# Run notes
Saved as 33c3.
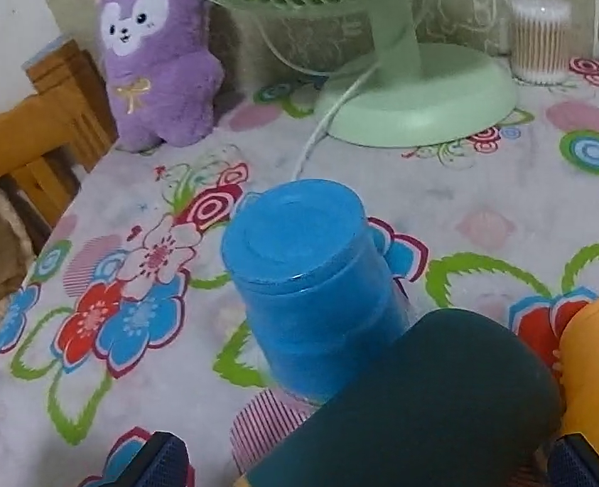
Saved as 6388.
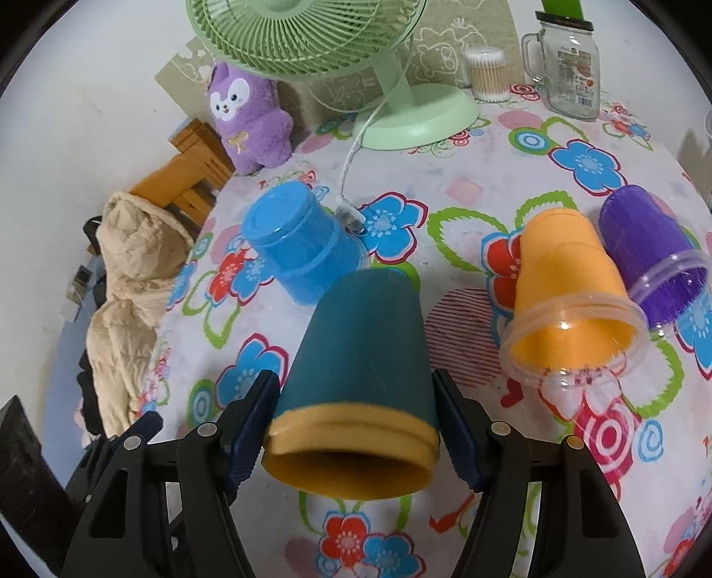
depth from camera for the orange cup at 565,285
~8.3 centimeters

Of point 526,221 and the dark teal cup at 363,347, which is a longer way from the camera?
point 526,221

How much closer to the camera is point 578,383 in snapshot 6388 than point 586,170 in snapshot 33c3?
12.9 centimeters

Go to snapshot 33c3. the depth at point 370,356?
~16.2 centimeters

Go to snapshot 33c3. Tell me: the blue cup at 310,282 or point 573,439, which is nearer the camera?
point 573,439

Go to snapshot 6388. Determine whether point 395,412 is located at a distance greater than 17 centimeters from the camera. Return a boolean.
false

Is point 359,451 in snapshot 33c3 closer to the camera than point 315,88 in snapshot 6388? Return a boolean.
true

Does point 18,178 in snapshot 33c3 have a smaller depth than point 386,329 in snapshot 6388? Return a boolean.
false

